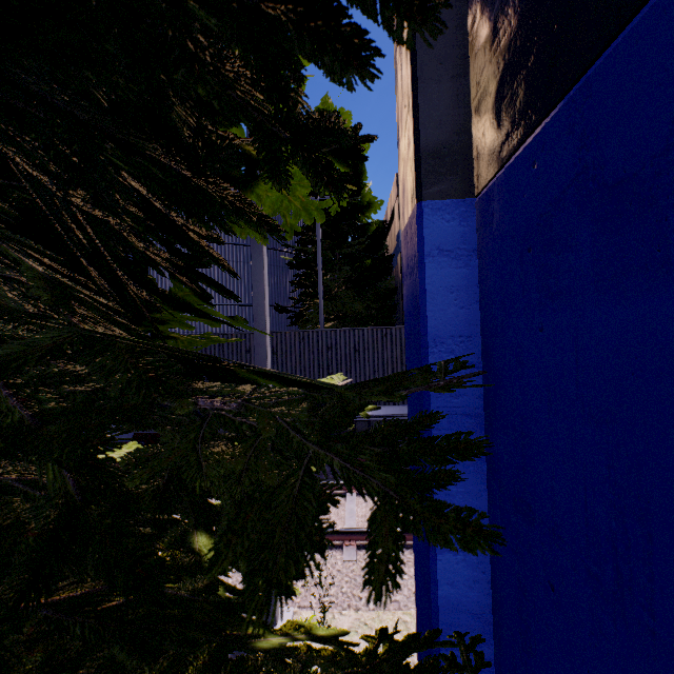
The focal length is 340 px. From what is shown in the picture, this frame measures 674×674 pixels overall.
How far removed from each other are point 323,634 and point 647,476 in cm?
264

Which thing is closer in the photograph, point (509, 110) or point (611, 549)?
point (611, 549)

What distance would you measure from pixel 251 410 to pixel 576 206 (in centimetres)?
179

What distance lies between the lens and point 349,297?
1630 centimetres

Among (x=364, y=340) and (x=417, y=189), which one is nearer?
(x=417, y=189)

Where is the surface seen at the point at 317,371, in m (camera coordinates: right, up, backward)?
(-0.60, -1.05, -10.34)

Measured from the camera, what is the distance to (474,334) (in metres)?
2.91

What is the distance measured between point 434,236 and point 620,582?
2.46m

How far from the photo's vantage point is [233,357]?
10.5 m

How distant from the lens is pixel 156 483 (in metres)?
1.93

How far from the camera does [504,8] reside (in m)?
2.26

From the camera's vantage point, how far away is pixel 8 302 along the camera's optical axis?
1.35 m

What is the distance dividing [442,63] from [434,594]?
15.2ft

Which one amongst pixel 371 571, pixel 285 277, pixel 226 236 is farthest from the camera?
pixel 285 277

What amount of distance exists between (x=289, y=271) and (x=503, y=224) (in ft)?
56.9

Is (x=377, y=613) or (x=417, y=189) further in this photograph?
(x=377, y=613)

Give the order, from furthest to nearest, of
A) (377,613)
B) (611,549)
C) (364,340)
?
(364,340) > (377,613) > (611,549)

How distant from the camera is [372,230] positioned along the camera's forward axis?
58.3 feet

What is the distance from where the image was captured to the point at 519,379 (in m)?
2.25

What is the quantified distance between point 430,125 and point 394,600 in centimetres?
606

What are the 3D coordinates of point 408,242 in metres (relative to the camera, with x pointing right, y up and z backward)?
(0.73, 0.96, -3.44)

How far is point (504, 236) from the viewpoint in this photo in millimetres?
2389

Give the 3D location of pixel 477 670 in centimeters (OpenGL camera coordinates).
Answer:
(86, -204, -206)
